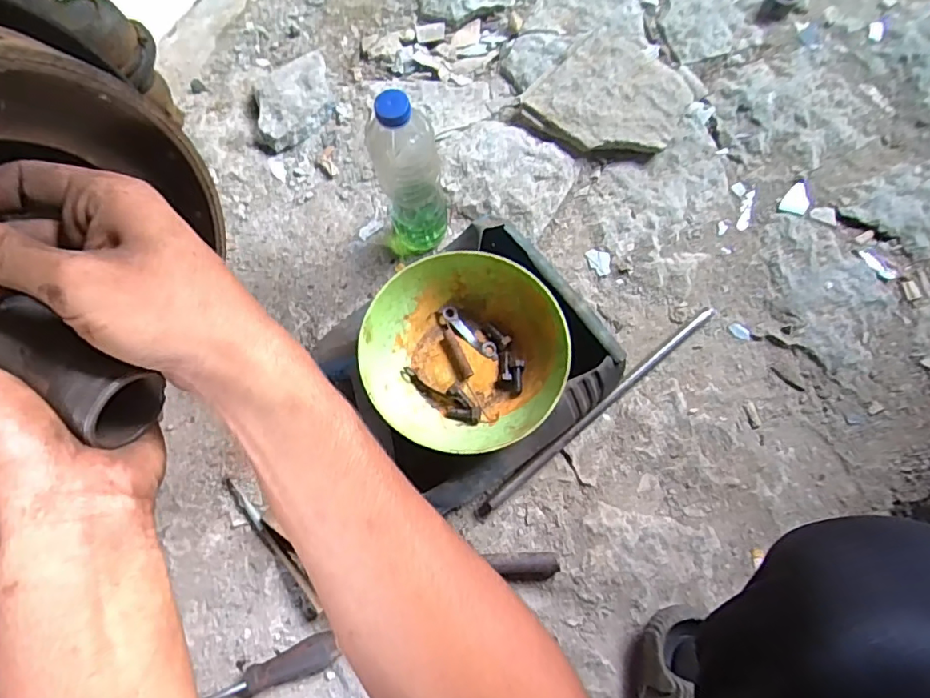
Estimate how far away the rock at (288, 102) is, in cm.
71.7
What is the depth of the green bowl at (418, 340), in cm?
53.9
